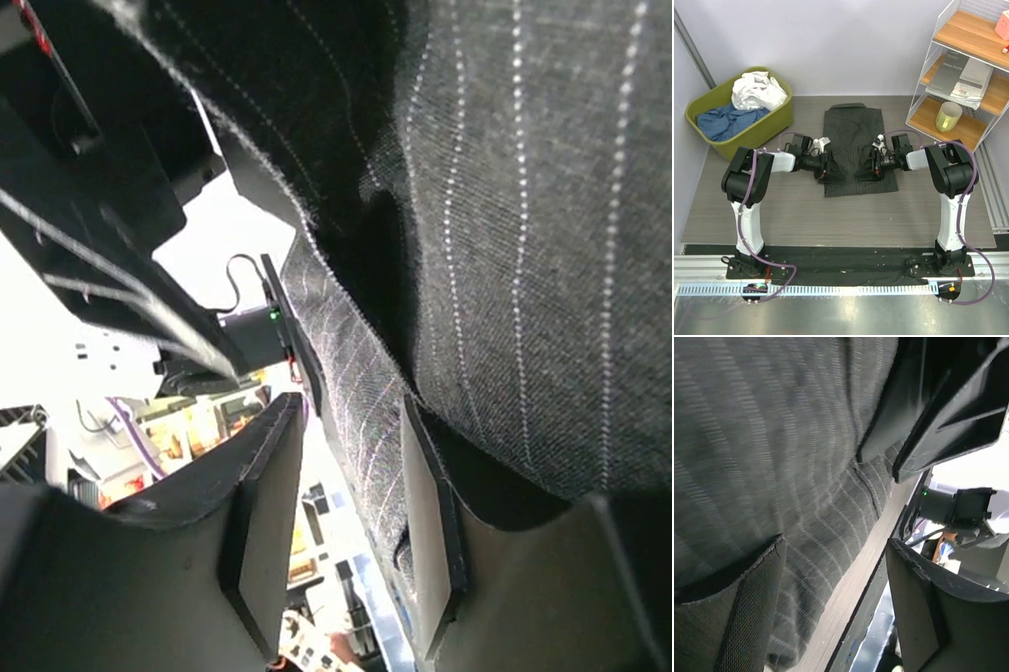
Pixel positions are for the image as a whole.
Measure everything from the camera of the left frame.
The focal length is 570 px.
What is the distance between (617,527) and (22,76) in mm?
212

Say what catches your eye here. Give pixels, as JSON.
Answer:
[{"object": "shirt", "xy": [590, 205]}]

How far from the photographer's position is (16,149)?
0.164 meters

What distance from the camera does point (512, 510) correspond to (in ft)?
0.232

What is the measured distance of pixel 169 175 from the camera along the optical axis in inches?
9.27

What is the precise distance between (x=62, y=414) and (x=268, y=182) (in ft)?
2.669

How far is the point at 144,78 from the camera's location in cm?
20.2

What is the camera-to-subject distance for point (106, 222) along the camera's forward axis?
175 mm

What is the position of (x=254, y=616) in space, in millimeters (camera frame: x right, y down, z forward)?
(-12, 41, 83)

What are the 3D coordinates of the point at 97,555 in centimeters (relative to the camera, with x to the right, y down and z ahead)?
(-1.8, 1.6, 4.3)

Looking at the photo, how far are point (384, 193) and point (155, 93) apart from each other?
0.130 m

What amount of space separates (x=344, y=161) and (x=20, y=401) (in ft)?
1.563

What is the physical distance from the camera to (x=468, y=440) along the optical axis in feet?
0.343

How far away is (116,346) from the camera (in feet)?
1.711

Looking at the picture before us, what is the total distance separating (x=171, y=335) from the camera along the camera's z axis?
204 millimetres

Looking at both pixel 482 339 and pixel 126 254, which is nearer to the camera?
pixel 482 339

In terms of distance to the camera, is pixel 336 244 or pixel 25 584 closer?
pixel 25 584

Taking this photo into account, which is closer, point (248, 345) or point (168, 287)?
point (168, 287)
